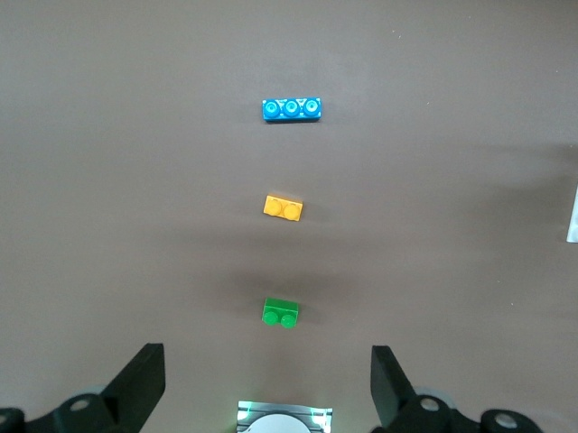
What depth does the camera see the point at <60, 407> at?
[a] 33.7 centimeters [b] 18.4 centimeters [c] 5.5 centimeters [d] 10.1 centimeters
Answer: [d]
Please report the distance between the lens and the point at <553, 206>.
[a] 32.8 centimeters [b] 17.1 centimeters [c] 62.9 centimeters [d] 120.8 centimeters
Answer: [c]
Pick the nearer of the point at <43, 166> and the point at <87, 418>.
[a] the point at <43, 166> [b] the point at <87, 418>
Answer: [b]
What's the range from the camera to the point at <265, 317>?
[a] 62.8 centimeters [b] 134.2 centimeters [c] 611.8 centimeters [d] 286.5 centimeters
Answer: [a]
